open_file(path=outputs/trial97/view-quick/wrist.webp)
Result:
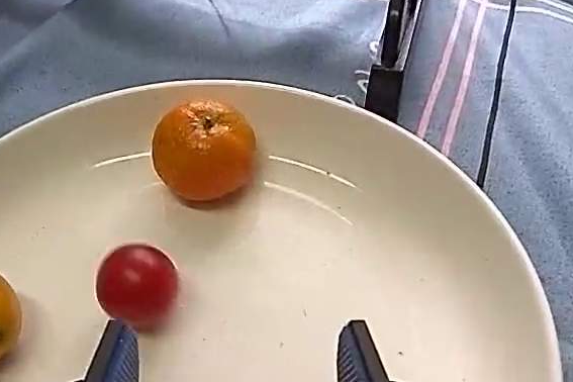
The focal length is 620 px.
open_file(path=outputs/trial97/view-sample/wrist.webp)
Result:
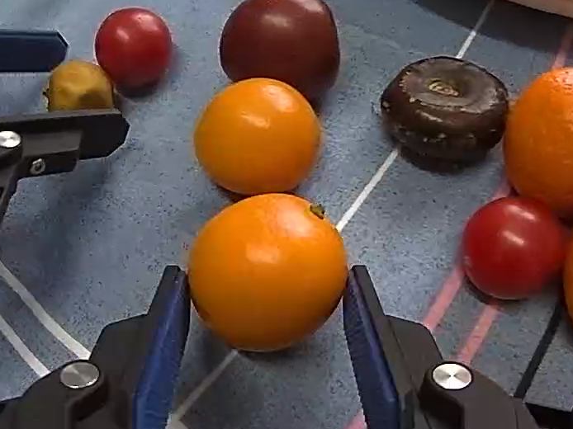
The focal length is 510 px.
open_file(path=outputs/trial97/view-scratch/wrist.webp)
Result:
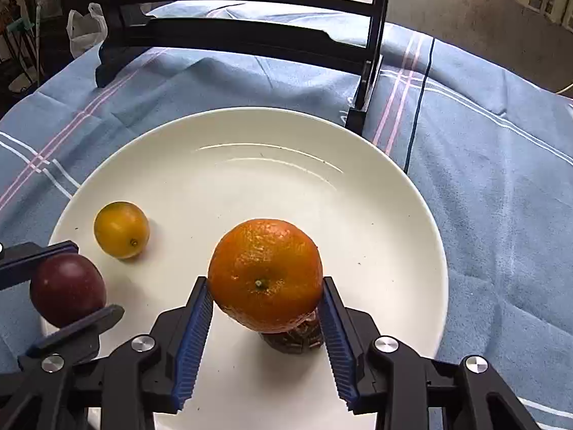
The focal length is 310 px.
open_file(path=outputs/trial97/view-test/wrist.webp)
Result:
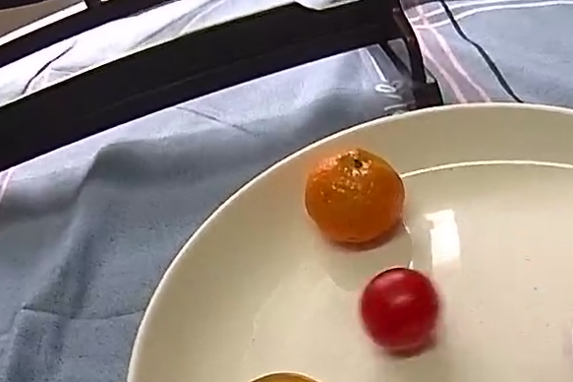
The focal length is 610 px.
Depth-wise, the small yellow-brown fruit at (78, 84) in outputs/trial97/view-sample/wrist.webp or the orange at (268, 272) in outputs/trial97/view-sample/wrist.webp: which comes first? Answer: The orange
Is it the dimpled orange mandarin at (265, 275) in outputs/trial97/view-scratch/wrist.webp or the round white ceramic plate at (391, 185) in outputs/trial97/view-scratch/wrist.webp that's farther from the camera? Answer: The round white ceramic plate
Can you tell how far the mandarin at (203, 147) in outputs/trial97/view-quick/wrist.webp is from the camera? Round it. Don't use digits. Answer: Twenty-five centimetres
